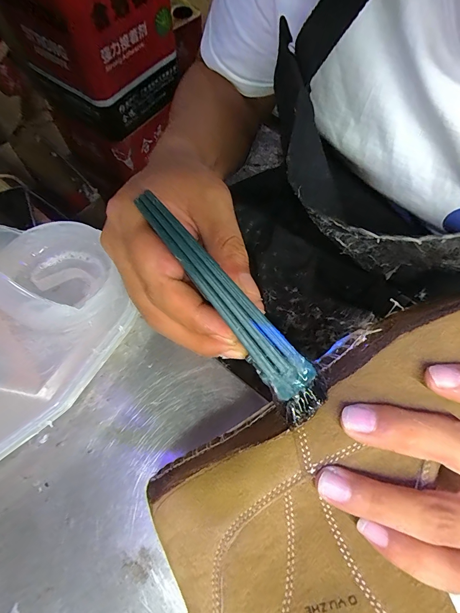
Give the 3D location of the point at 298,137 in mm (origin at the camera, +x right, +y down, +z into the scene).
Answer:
(42, -104, 194)

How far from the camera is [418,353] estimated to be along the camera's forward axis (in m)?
0.158

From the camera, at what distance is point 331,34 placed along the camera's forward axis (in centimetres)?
16.9

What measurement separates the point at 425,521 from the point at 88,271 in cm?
26.8

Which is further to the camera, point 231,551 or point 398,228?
point 398,228

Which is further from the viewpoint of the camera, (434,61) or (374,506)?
(434,61)

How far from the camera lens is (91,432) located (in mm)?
257

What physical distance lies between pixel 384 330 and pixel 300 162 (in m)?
0.116

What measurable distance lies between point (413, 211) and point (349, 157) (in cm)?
6.7

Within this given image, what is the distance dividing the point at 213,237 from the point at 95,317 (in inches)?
4.81

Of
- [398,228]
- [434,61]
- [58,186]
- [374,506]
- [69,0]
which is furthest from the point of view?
[58,186]

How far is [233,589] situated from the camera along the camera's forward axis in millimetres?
161

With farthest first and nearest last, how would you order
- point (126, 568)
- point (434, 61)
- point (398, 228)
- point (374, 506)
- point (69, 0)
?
point (69, 0) → point (398, 228) → point (126, 568) → point (434, 61) → point (374, 506)

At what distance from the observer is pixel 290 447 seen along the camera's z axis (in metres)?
0.163

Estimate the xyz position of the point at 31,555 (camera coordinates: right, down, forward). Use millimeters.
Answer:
(-144, 180, 229)

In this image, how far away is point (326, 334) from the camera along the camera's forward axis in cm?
35.5

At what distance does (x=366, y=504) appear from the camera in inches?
5.78

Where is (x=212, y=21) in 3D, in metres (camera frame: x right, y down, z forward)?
(-0.017, -0.265, 0.295)

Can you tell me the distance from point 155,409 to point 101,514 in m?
0.082

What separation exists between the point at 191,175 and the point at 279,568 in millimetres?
213

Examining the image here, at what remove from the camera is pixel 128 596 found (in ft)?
0.724

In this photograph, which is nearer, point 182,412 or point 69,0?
point 182,412

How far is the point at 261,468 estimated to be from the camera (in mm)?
165
